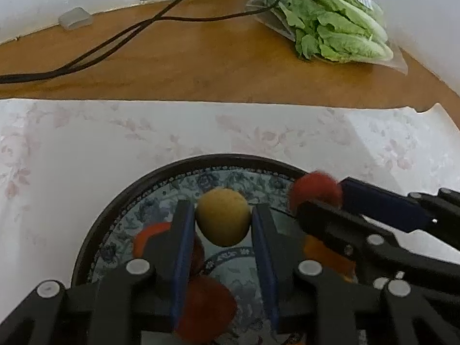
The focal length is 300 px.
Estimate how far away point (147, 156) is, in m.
0.193
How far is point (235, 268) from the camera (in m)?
0.147
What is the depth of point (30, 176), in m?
0.159
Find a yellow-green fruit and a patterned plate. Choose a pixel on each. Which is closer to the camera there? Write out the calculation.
Yellow-green fruit: pixel (222, 211), depth ≈ 11.5 cm
Patterned plate: pixel (265, 180), depth ≈ 18.3 cm
Depths: 11.5 < 18.3
Answer: yellow-green fruit
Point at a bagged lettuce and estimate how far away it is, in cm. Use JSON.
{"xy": [335, 25], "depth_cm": 34.0}
